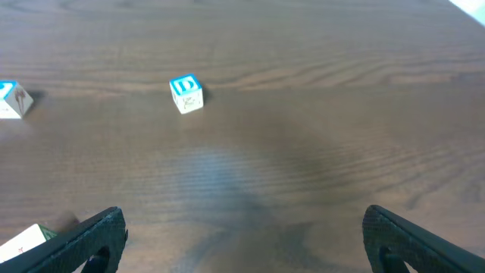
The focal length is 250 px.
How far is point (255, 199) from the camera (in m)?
0.24
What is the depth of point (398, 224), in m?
0.07
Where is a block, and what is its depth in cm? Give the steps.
Location: (16, 99)
Edges: (16, 82), (16, 118)
Apparent size = 118 - 82 = 36 px
True size: about 4.1 cm
Depth = focal length * true size / apparent size = 250 * 4.1 / 36 = 28.5 cm
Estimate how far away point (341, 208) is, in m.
0.24
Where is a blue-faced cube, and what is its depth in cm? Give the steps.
Location: (186, 87)
Edges: (181, 76), (193, 110)
Apparent size = sqrt((193 - 181)^2 + (110 - 76)^2) = 36 px
True size: about 4.3 cm
Depth = focal length * true size / apparent size = 250 * 4.3 / 36 = 29.9 cm
